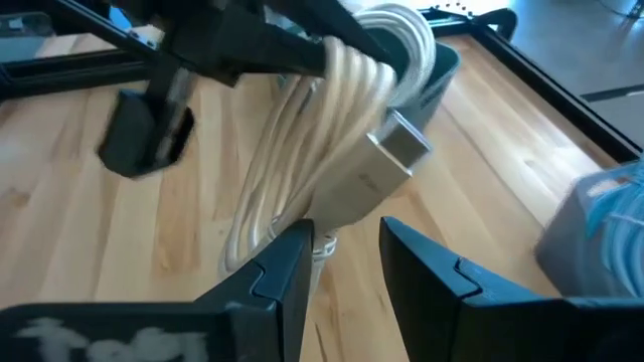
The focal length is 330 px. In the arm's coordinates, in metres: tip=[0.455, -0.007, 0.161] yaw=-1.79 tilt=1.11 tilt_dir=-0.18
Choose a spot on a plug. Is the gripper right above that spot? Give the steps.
Plug: at (399, 146)
Going straight down, the gripper lands at: (352, 236)
Error right in the picture ≈ 0.015 m
Error up in the picture ≈ 0.008 m
Picture right, in the arm's axes = (cos(yaw), sin(yaw)) = (cos(-1.79), sin(-1.79)) = (-0.217, -0.976)
Picture up, in the arm's axes = (-sin(yaw), cos(yaw)) = (0.976, -0.217)
Move = error right × picture right + error up × picture up = 0.015 × (-0.217, -0.976) + 0.008 × (0.976, -0.217) = (0.005, -0.016) m
Goal = tip + move = (0.455, -0.007) + (0.005, -0.016) = (0.460, -0.023) m
Distance to move = √(0.005² + (-0.016)²) = 0.017 m
Lined up (within 0.02 m)? 0.017 < 0.02, so yes
